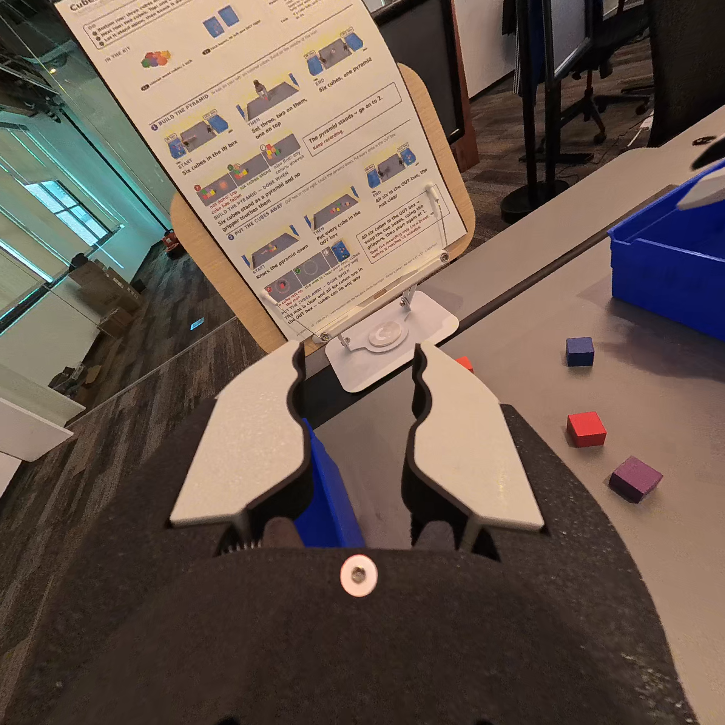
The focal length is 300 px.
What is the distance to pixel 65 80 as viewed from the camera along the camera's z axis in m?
4.53

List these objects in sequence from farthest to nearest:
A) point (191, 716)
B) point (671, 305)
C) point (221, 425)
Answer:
point (671, 305) > point (221, 425) > point (191, 716)

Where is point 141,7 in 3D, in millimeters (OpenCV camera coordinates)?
(-233, -374, 321)

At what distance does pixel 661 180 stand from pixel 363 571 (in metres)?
0.81

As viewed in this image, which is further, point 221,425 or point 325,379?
point 325,379

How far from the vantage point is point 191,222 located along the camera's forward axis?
1.125 ft

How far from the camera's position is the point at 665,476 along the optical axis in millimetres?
277

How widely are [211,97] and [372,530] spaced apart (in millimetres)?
509

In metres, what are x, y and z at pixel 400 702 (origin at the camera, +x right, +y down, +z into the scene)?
(0.005, 0.042, 0.038)

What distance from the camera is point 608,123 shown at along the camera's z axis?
2.22 meters

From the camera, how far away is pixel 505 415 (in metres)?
0.09

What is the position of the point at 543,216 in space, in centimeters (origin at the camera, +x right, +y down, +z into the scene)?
(36.7, -29.6, 61.5)

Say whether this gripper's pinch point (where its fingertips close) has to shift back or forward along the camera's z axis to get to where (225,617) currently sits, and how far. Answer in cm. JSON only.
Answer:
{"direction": "back", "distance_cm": 10.0}

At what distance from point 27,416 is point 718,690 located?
3.55m

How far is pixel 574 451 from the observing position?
31.9 cm

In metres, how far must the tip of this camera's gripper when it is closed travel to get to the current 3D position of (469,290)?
0.47

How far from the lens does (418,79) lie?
0.36 meters

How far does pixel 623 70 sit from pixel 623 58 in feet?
1.26

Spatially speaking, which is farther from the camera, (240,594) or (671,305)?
(671,305)

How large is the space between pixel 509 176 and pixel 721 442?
8.886 ft

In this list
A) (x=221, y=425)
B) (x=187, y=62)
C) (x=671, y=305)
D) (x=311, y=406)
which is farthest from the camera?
(x=311, y=406)

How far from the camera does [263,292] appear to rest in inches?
14.75

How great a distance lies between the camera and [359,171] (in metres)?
0.37

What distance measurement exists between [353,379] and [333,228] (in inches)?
9.54

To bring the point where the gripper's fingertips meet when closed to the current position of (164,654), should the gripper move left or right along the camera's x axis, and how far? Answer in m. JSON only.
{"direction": "left", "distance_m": 0.026}

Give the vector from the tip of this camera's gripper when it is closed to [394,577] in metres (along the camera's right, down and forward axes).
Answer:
(0.006, 0.043, -0.095)

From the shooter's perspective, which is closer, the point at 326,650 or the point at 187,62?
the point at 326,650
